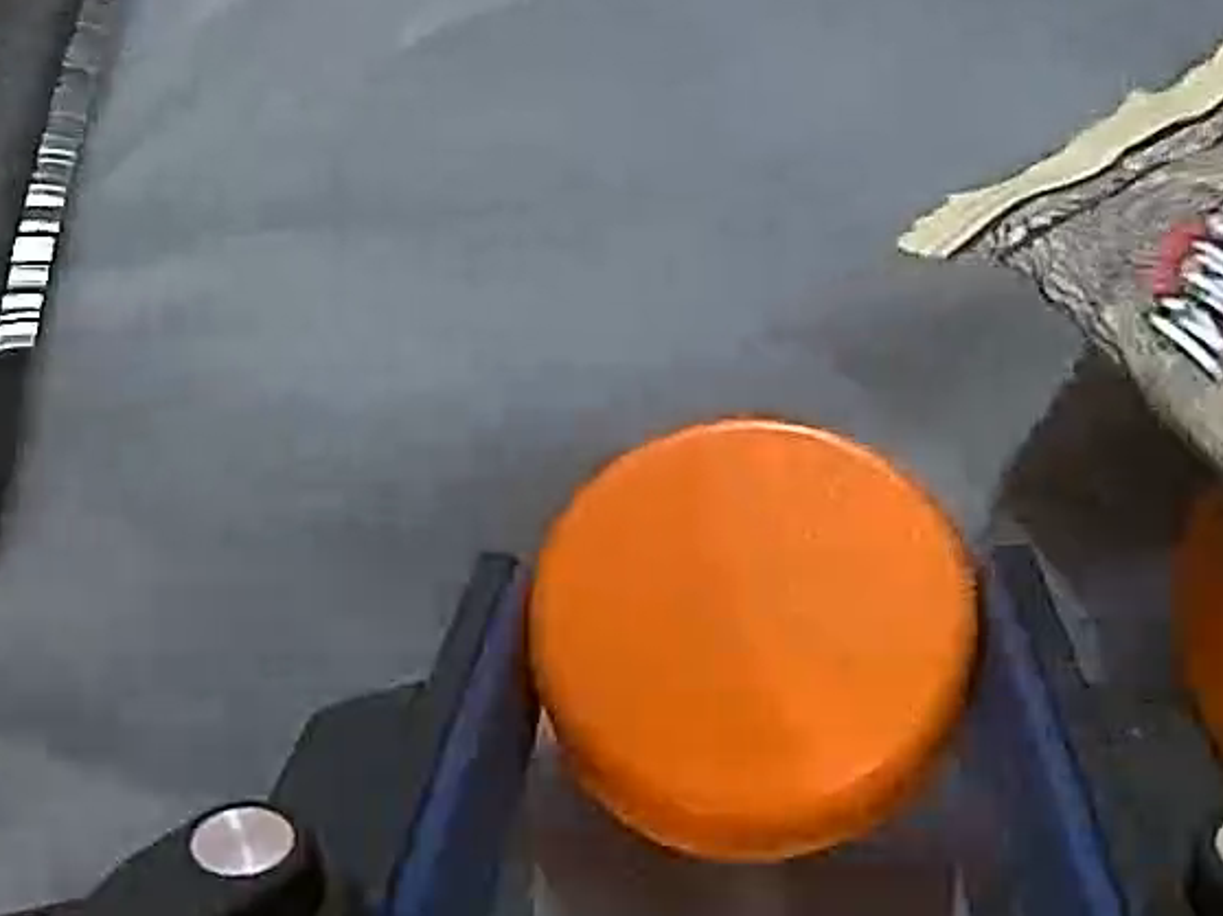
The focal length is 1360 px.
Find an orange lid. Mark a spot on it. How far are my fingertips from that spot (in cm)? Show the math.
Where the fingertips would meet: pixel (744, 614), depth ≈ 13.1 cm
Orange lid: pixel (755, 610), depth ≈ 11.1 cm
Forward = object depth − fingertip depth = 11.1 − 13.1 = -2.0 cm
Right of the fingertips ≈ 0.1 cm
Down from the fingertips ≈ -0.6 cm
Total distance = √(forward² + right² + down²) = √((-2.0)² + 0.1² + (-0.6)²) = 2.1 cm
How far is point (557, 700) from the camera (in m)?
0.11
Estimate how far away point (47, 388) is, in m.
0.16
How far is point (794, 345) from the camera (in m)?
0.16
